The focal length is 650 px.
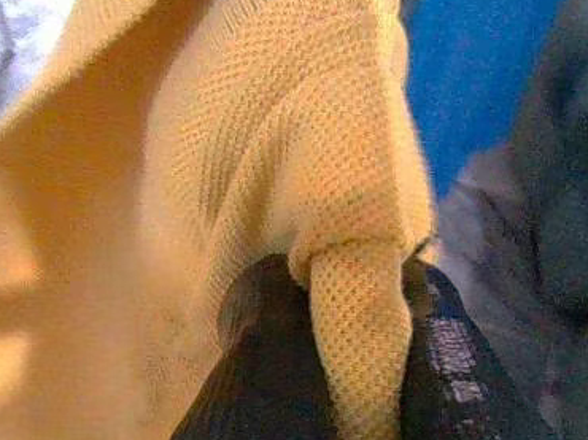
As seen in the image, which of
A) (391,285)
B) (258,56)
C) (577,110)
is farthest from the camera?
(577,110)

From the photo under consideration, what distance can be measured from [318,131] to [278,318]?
0.023m

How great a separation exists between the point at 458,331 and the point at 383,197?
0.054ft

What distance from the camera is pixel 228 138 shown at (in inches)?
3.80

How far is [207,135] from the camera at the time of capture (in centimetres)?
10.1

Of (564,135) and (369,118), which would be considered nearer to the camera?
(369,118)

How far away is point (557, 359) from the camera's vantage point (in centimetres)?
93.7

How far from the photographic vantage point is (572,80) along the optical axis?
2.925 ft

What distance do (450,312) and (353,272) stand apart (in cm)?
1.2

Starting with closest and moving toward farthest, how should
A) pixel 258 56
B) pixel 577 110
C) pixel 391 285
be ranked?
1. pixel 391 285
2. pixel 258 56
3. pixel 577 110

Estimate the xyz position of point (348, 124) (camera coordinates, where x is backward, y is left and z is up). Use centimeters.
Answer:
(-7.6, -0.7, 1.1)

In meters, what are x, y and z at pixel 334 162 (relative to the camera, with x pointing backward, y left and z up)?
(-0.074, -0.005, 0.007)

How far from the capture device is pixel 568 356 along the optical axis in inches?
36.82

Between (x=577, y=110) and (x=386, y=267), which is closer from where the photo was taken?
(x=386, y=267)

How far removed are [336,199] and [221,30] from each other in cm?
3.9

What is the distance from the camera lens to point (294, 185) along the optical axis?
0.078 meters

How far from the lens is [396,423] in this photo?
6.4 centimetres

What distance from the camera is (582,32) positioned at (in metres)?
0.892

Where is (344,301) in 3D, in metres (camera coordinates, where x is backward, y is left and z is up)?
(-0.068, -0.005, -0.009)

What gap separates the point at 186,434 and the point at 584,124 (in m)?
0.920

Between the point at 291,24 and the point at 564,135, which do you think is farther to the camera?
the point at 564,135

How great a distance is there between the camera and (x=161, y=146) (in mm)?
115
